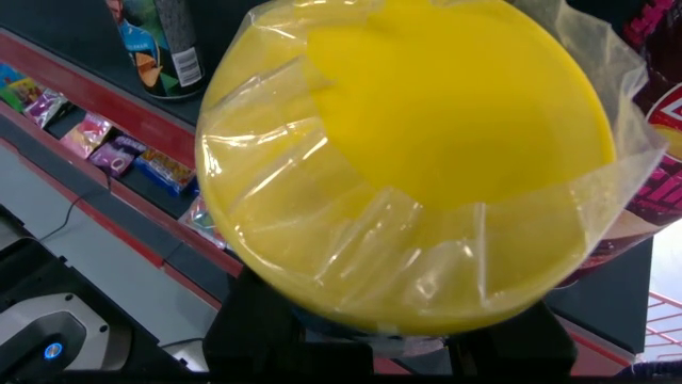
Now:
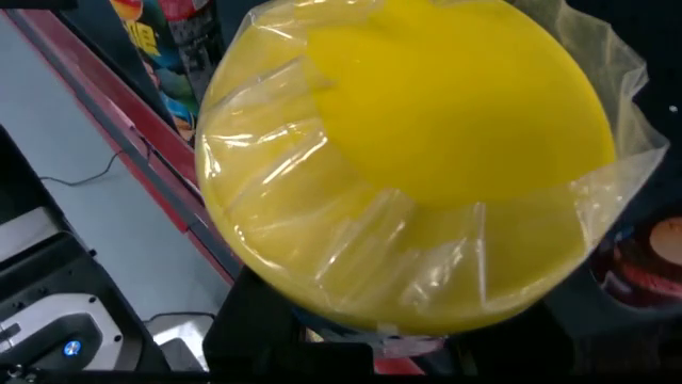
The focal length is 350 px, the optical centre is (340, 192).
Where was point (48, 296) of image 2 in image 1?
[17, 303]
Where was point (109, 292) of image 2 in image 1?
[88, 290]
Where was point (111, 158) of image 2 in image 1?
[68, 209]
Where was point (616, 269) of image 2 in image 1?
hidden
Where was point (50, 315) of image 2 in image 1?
[22, 320]
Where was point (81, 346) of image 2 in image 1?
[63, 347]
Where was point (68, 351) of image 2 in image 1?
[49, 354]
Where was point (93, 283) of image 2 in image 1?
[68, 284]
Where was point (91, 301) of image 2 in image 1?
[67, 299]
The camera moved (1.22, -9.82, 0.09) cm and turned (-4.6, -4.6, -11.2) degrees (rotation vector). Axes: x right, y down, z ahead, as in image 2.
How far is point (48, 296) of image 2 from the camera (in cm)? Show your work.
In image 1: (17, 303)
Lens distortion: small
Without the rotation = (17, 303) rotated by (4.6, 4.6, 11.2) degrees = (58, 210)
Parallax in y = 210 − 296 = -86 px
Pixels from centre = 210 − 192 = 18 px
Depth = (focal length × move down − pixels from centre × move ahead) / parallax = (350 × (-9.82) − 18 × 0.09) / (-86) = (-3437 − 1.62) / (-86) = -3438.62 / (-86) = 40.0 cm
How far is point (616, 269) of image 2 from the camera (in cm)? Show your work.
In image 1: hidden, so can't triangulate
Estimated depth ≈ 27.8 cm
